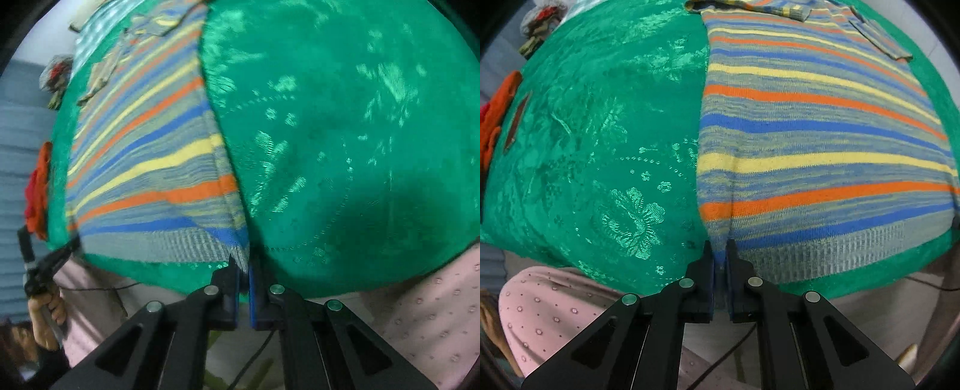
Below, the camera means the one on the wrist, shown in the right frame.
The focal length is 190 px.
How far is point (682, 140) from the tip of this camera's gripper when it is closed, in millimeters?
82

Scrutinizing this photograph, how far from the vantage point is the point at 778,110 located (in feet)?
0.414

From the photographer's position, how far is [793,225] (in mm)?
109

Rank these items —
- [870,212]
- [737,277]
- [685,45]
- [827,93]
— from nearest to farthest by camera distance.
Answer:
[737,277] → [870,212] → [827,93] → [685,45]

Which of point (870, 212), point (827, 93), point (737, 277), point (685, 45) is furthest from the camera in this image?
point (685, 45)

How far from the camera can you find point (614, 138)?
0.450ft

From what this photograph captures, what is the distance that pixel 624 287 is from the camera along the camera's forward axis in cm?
12.4

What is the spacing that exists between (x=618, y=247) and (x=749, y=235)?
3.76 inches

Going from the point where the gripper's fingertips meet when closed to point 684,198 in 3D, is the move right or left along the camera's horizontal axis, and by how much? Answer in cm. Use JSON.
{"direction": "left", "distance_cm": 2.1}

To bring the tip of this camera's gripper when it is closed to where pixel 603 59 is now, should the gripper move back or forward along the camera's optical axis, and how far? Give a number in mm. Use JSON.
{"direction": "forward", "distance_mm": 46}

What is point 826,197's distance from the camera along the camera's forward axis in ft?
0.357

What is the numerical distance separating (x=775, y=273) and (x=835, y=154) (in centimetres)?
9.4

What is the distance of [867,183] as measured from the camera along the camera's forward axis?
0.343 feet

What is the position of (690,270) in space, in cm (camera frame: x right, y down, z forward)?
(-1.3, 3.4, 8.3)

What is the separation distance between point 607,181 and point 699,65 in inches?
5.52

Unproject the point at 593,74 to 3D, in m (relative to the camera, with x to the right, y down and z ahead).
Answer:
(-0.171, -0.172, 0.170)

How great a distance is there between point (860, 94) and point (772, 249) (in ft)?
0.570

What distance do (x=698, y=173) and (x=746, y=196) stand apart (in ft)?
0.109

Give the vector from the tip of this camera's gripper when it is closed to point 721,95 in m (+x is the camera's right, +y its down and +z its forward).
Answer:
(0.004, -0.117, 0.001)

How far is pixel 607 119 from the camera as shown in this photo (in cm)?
14.4

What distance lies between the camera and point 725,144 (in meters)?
0.121

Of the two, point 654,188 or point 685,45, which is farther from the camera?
point 685,45

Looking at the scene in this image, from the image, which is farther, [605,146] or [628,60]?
[628,60]

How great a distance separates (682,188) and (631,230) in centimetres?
4.7

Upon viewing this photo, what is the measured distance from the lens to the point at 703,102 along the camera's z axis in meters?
0.134

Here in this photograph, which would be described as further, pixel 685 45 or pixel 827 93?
pixel 685 45

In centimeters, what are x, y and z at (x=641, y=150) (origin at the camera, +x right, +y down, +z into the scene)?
(-5.9, -3.7, 13.1)
